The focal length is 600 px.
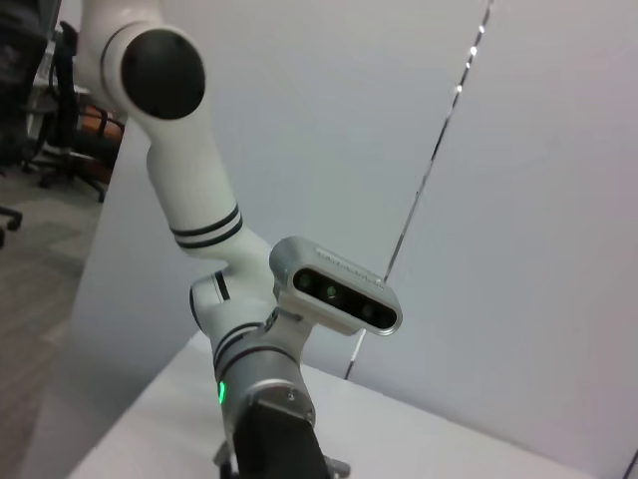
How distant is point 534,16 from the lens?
72.6 centimetres

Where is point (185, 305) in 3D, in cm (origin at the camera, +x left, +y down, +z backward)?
(19.0, 8.8, -82.2)

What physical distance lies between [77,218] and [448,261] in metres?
3.394

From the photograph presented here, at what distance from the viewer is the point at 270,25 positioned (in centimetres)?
76.1

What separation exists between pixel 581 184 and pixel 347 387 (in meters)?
0.390

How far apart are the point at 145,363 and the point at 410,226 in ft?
1.351

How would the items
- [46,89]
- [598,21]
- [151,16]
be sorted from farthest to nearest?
[46,89] > [598,21] > [151,16]

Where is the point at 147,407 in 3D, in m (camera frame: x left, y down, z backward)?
(0.169, 0.158, -0.576)

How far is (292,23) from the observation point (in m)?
0.758

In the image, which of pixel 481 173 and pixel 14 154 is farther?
pixel 14 154

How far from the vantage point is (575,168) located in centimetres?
74.8

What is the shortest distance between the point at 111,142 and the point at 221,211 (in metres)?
4.334

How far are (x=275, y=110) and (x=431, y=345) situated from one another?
0.371m

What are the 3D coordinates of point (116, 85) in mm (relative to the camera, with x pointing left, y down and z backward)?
(145, -108, -421)

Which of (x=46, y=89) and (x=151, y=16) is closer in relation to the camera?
(x=151, y=16)

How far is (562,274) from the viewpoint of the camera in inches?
30.36

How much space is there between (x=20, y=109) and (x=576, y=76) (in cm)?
274.6

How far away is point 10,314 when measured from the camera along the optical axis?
2.265 metres

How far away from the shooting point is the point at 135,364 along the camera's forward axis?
0.845 meters

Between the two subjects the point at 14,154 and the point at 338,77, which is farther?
the point at 14,154

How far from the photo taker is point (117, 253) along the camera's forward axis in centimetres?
82.1

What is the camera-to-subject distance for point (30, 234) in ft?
10.436

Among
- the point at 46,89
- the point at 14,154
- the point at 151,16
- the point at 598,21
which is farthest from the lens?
the point at 46,89
